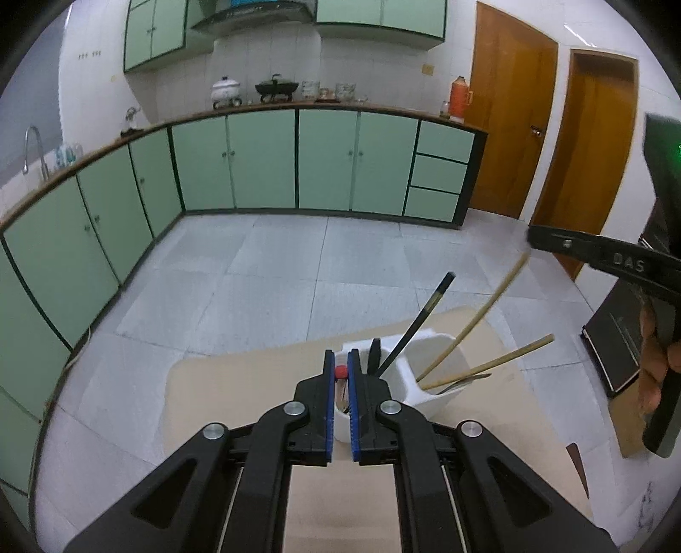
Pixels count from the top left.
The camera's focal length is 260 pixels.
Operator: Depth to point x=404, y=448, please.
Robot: About 61 mm.
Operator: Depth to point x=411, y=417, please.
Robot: About 74 mm.
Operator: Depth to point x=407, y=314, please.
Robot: About 1157 mm.
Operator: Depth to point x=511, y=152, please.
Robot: About 1721 mm.
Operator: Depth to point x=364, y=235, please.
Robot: About 1622 mm.
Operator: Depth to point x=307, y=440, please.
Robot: About 68 mm.
